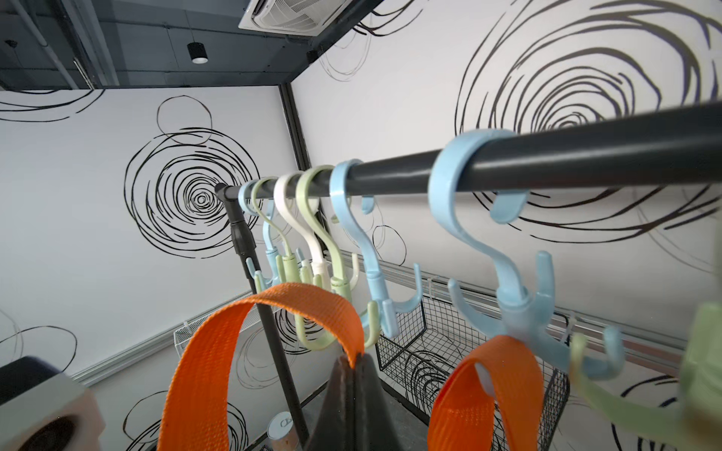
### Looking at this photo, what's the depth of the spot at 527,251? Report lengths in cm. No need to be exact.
40 cm.

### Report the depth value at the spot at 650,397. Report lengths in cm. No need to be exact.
34 cm.

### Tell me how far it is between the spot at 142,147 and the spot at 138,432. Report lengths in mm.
656 mm.

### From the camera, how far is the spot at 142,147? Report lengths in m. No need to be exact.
0.59 m.

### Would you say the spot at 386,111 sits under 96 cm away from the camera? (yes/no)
Yes.

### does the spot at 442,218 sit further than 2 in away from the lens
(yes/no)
Yes.

